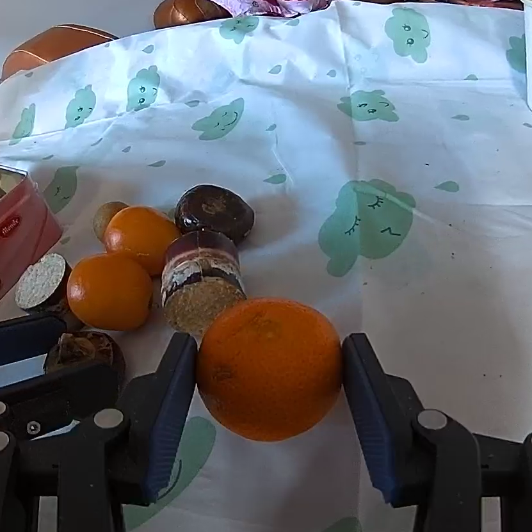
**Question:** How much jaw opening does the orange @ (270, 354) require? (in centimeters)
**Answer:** 4.2 centimeters

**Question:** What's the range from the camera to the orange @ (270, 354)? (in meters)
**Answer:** 0.104 meters

